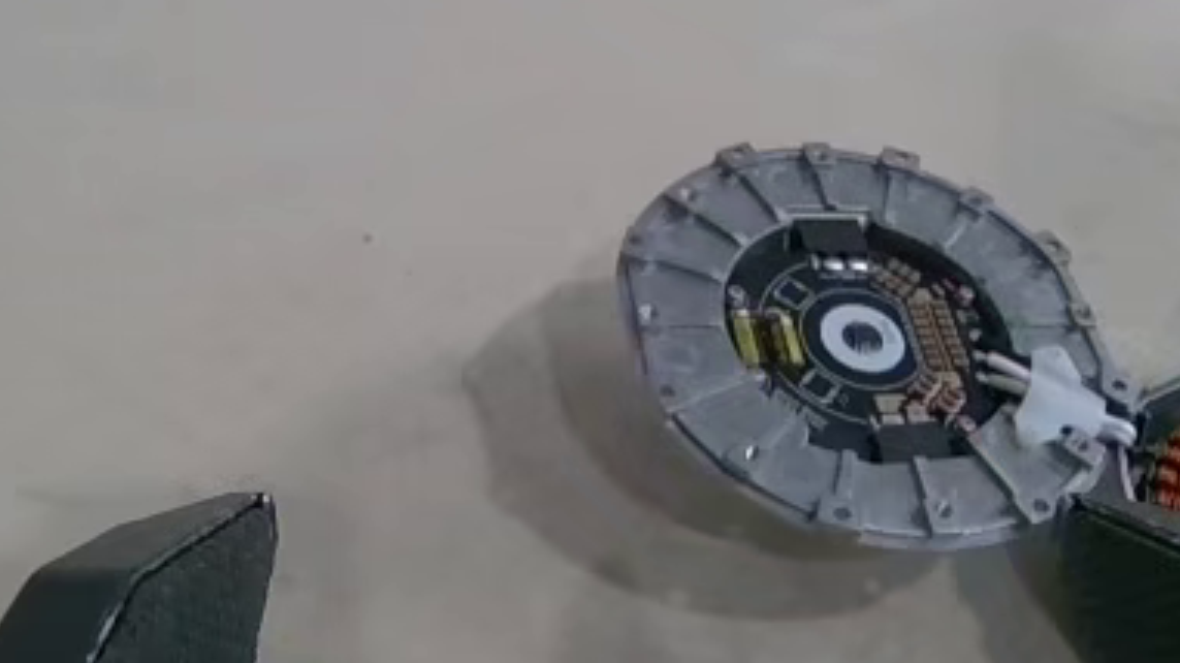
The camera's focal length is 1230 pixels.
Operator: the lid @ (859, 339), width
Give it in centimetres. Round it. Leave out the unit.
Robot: 8
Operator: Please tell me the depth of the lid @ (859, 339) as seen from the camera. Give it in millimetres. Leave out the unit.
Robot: 202
